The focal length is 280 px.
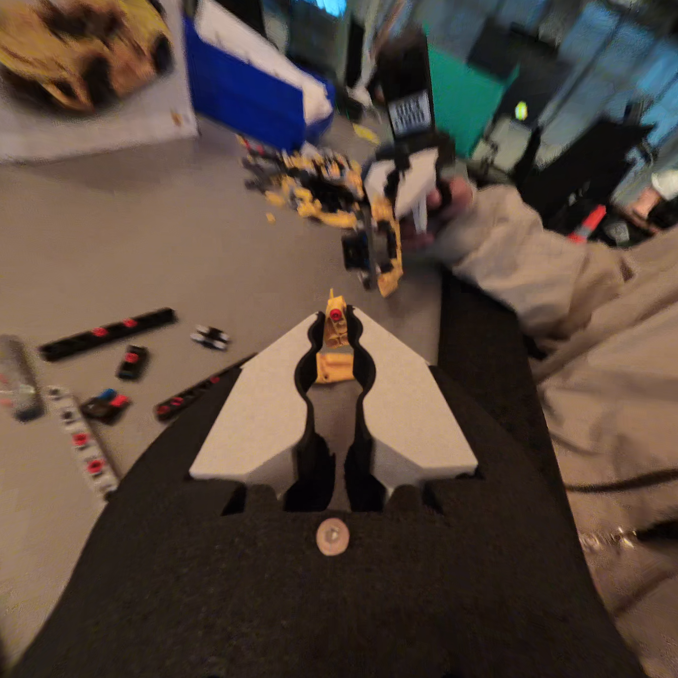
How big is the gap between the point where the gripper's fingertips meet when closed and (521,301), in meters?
0.308

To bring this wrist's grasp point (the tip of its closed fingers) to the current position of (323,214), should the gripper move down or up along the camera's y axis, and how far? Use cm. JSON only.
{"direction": "up", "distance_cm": 15.8}

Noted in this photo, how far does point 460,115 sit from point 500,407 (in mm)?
1392

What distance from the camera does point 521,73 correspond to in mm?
4052

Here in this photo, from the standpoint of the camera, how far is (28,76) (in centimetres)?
24.6

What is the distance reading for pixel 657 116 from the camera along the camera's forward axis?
4280 mm

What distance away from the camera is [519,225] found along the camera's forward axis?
347 mm

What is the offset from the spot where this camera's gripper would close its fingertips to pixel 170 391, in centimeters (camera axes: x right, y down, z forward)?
(-10.3, 4.7, 2.1)

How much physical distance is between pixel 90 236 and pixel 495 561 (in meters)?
0.319

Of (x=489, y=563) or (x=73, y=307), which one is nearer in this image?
(x=489, y=563)

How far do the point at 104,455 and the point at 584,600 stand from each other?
0.185 m

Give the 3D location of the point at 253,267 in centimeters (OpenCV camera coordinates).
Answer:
(-8.4, -7.0, 27.8)

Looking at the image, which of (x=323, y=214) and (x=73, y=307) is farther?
(x=323, y=214)

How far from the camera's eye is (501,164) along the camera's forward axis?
186.75 inches

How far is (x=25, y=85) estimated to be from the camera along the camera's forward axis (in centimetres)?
24.7

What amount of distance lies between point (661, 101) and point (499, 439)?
717.9cm

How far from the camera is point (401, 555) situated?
4.7cm

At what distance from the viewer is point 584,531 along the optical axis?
0.214m

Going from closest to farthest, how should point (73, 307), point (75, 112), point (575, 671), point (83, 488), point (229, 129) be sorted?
1. point (575, 671)
2. point (83, 488)
3. point (73, 307)
4. point (75, 112)
5. point (229, 129)

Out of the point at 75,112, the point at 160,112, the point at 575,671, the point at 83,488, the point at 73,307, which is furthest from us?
the point at 160,112

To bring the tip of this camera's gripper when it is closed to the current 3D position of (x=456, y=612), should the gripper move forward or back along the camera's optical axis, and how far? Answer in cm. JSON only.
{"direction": "back", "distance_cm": 11.1}

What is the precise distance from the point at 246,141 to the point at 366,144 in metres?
0.441

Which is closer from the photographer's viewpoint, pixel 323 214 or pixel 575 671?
pixel 575 671

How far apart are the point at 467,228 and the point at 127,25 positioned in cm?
43.9

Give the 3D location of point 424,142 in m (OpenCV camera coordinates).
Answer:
(0.085, -0.195, 0.281)

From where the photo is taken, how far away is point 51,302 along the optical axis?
185mm

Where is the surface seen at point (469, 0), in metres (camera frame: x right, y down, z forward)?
(2.009, -5.218, 4.380)
